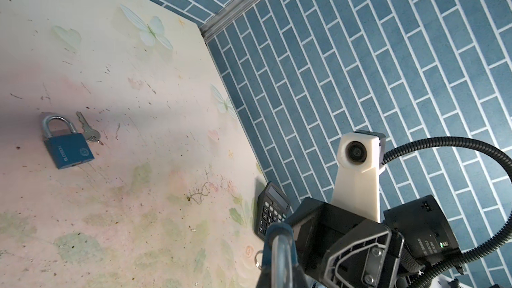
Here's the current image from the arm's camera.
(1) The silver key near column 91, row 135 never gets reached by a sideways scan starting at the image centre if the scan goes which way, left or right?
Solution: right
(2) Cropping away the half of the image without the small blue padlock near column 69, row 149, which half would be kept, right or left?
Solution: left
